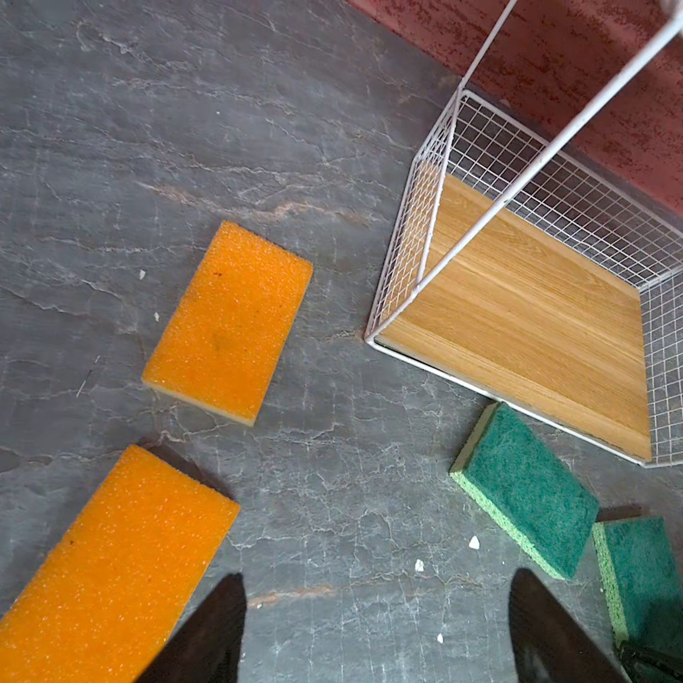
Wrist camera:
**Question:** Planning a pinch grasp: is the orange sponge @ (218, 352) narrower than the 20 cm finger gap?
A) Yes
B) No
**Answer:** A)

**Question:** The rectangular green sponge @ (509, 471), length end to end?
A) 12 cm
B) 7 cm
**Answer:** A)

**Question:** Estimate depth: the orange sponge @ (218, 352).
A) 12 cm
B) 5 cm
C) 25 cm
D) 3 cm
**Answer:** C)

